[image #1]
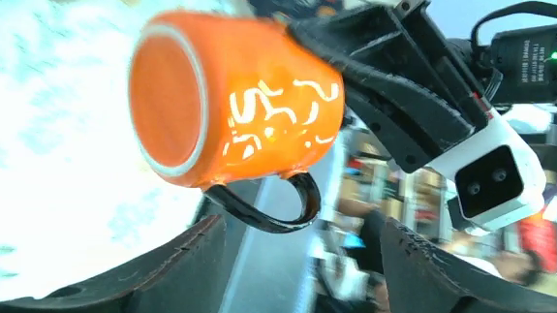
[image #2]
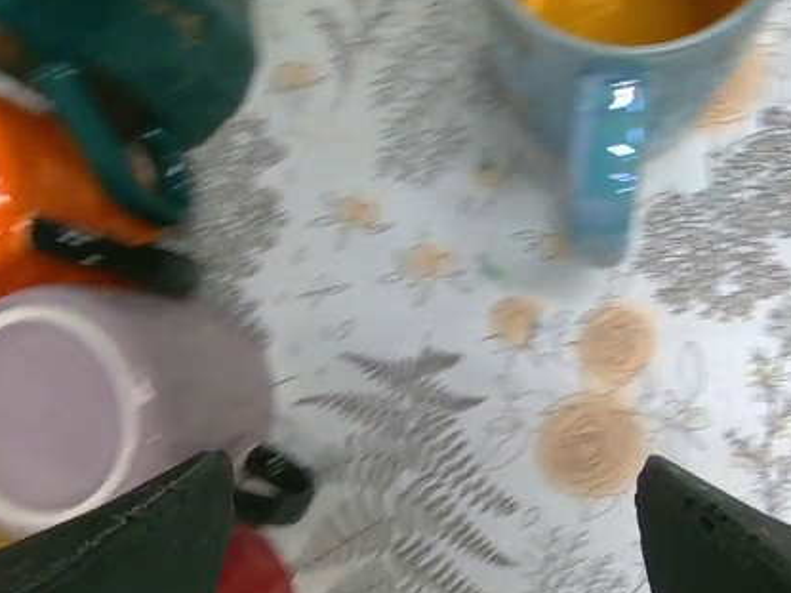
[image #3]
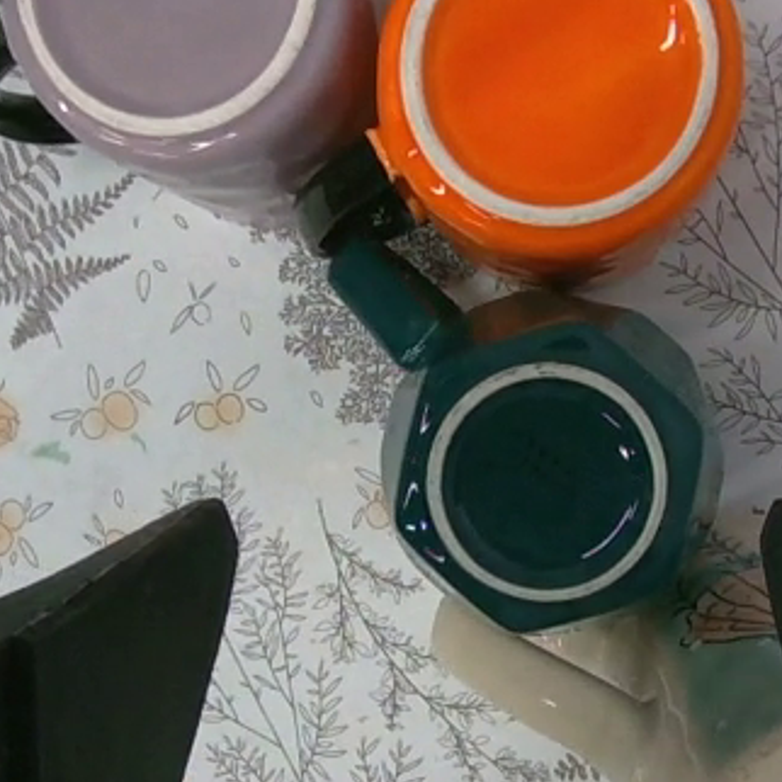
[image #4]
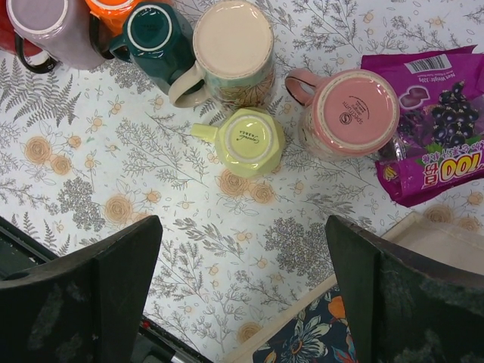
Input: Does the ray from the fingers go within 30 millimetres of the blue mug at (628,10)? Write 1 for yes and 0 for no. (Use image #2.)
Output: 0
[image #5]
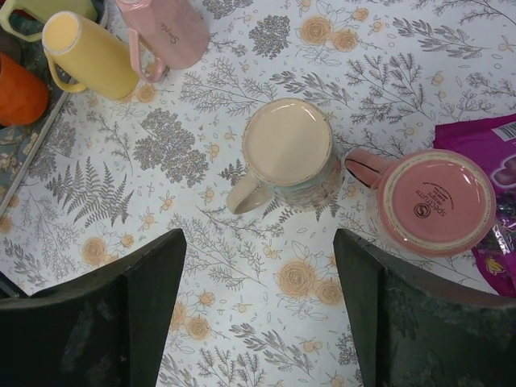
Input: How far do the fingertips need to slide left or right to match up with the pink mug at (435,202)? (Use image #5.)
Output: right 139 millimetres
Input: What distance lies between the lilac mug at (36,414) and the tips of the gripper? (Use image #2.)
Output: 152 millimetres
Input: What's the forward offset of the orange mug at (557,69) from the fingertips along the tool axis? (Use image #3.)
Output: 111 millimetres
